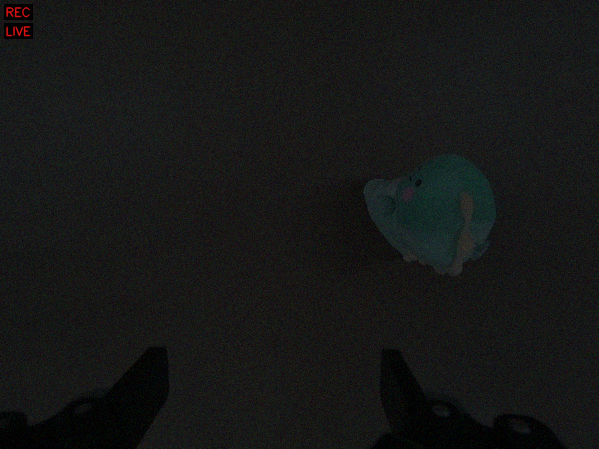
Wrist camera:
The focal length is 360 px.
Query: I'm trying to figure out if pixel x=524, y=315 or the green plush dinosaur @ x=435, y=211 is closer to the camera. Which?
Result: The green plush dinosaur @ x=435, y=211
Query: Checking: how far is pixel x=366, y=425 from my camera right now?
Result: 62.3 cm
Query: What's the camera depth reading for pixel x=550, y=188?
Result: 55.8 cm
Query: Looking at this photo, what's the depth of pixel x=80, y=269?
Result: 53.4 cm
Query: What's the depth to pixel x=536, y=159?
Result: 54.7 cm
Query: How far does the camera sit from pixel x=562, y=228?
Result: 57.3 cm
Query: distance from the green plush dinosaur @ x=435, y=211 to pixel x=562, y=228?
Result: 34.5 cm
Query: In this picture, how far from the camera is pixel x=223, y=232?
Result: 53.8 cm
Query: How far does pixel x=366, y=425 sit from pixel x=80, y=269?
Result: 53.1 cm
